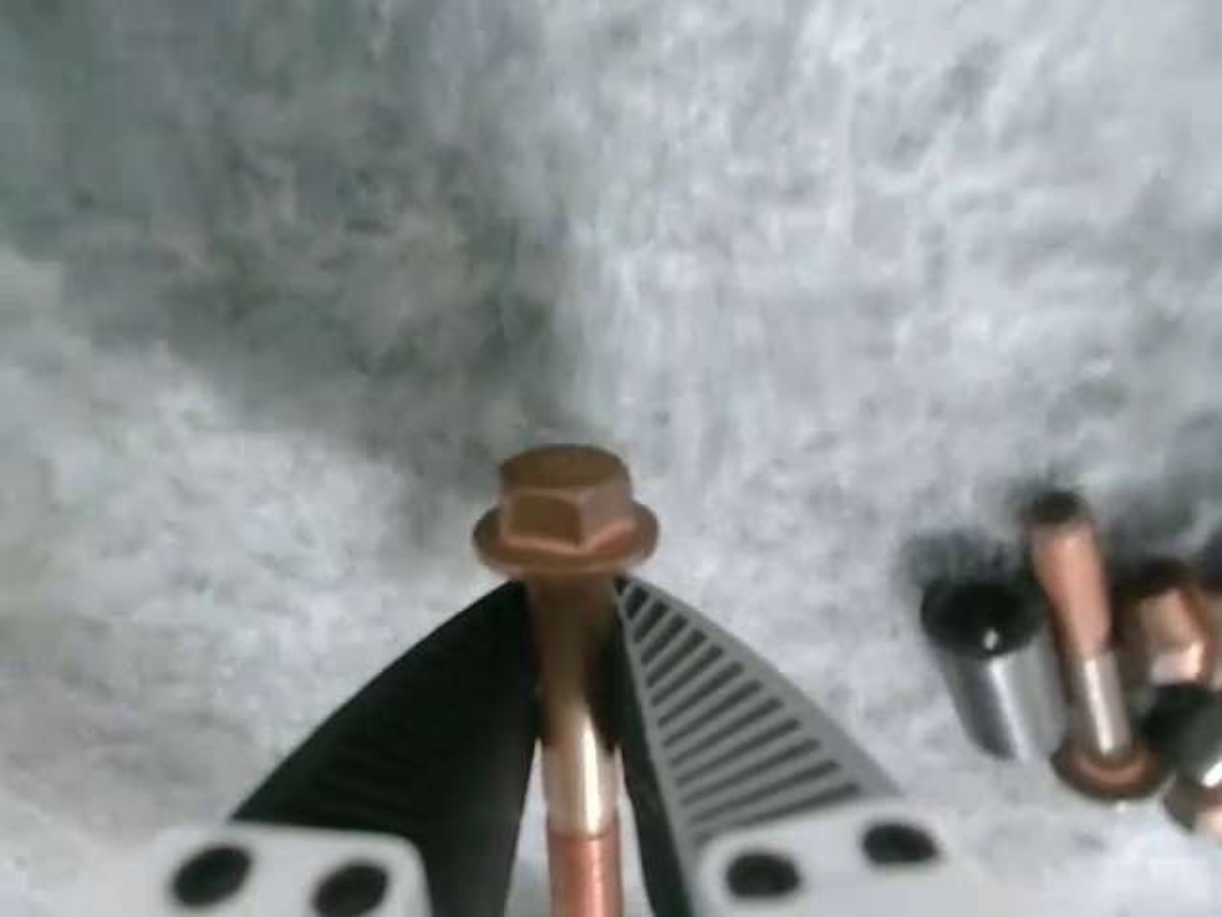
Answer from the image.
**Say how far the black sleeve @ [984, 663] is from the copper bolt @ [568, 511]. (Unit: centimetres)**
around 7.0 centimetres

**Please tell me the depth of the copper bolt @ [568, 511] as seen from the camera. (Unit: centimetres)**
around 10.0 centimetres

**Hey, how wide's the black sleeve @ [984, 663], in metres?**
around 0.017 metres

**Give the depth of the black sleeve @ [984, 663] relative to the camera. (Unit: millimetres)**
around 127 millimetres

